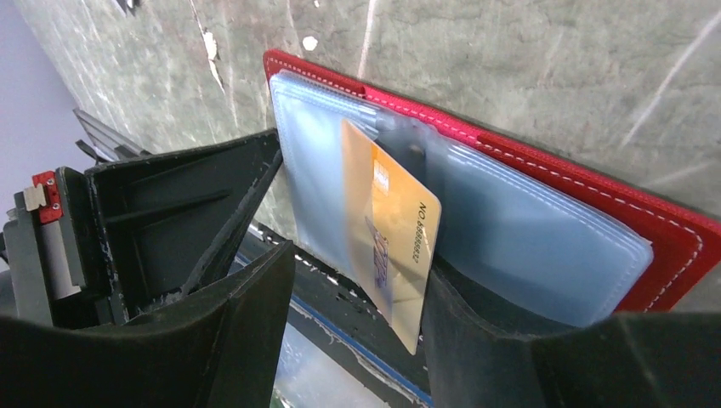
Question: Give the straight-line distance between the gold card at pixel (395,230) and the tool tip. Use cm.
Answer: about 3.0 cm

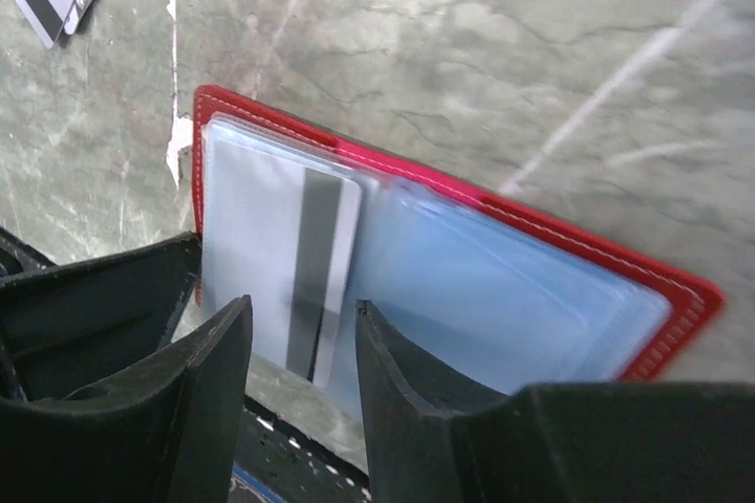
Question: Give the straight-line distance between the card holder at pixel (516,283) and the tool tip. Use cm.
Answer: about 6.6 cm

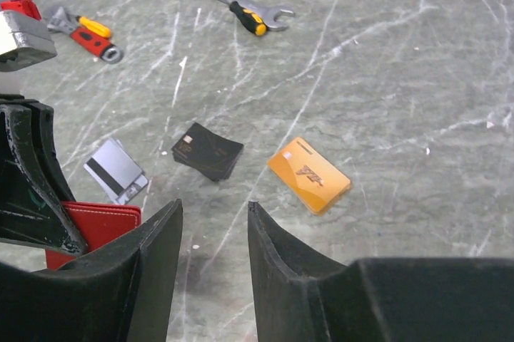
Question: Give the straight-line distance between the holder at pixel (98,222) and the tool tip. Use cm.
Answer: about 13.6 cm

